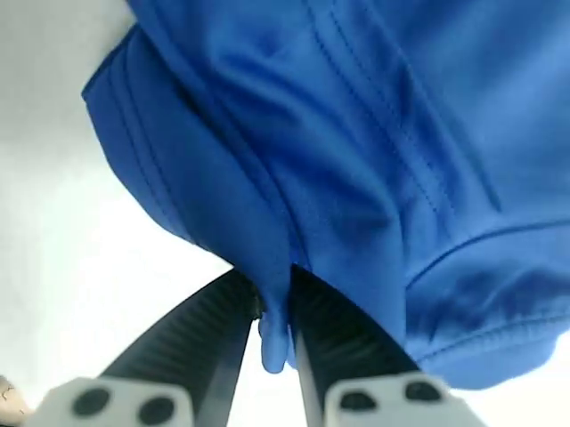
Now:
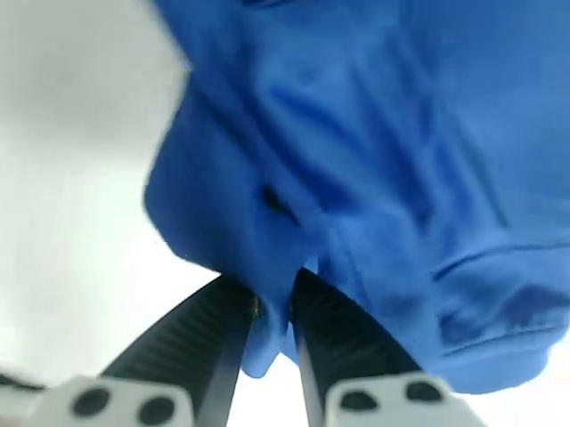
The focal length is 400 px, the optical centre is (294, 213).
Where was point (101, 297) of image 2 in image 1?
[37, 260]
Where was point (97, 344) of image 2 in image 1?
[31, 315]
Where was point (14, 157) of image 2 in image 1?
out of view
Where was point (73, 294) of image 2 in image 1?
[5, 255]
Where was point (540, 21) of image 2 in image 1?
out of view
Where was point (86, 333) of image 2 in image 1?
[19, 300]
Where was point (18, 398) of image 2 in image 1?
out of view
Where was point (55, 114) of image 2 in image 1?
out of view
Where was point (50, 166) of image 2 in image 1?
out of view
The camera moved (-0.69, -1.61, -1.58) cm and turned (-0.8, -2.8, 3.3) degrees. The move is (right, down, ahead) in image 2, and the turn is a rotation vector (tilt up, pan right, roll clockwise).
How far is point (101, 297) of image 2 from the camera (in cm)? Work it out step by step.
In image 1: (37, 260)
Lens distortion: small
Without the rotation = (37, 260) rotated by (0.8, 2.8, -3.3) degrees = (67, 267)
Disparity in x = 67 - 101 = -34 px
Pixels from centre = 67 - 294 = -227 px
Depth = (focal length · move right - pixels from centre · move ahead) / disparity = (400 · (-0.69) - (-227) · (-1.58)) / (-34) = (-276 - 358.66) / (-34) = -634.66 / (-34) = 18.7 cm
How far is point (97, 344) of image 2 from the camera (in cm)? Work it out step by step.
In image 1: (31, 315)
Lens distortion: small
Without the rotation = (31, 315) rotated by (0.8, 2.8, -3.3) degrees = (65, 320)
Disparity in x = 65 - 97 = -32 px
Pixels from centre = 65 - 294 = -229 px
Depth = (focal length · move right - pixels from centre · move ahead) / disparity = (400 · (-0.69) - (-229) · (-1.58)) / (-32) = (-276 - 361.82) / (-32) = -637.82 / (-32) = 19.9 cm
